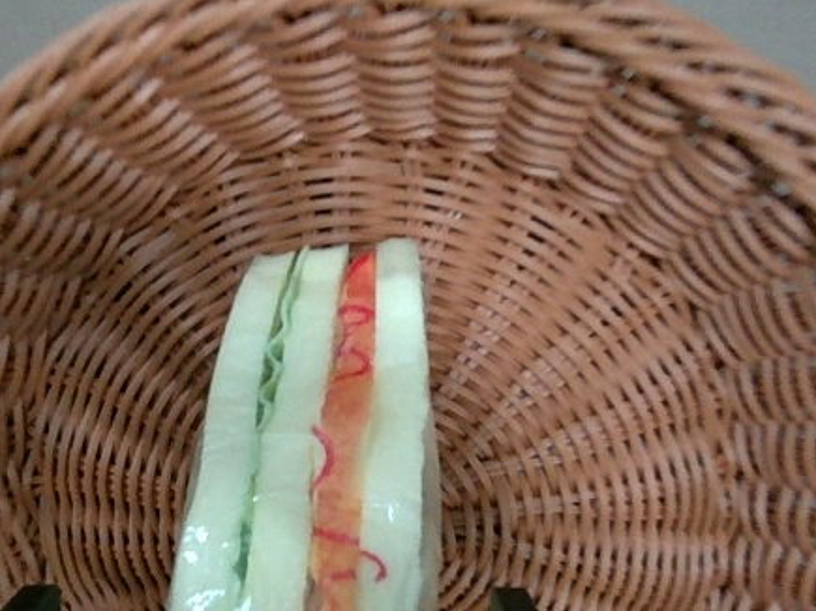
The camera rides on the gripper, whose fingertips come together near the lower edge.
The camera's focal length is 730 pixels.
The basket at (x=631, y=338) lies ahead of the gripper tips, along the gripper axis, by 5.1 centimetres.
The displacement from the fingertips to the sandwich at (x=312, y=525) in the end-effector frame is 0.7 centimetres to the right, 2.3 centimetres up and 1.5 centimetres back.
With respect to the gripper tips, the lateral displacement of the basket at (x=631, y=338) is 9.6 centimetres to the right.
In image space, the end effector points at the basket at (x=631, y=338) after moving up.
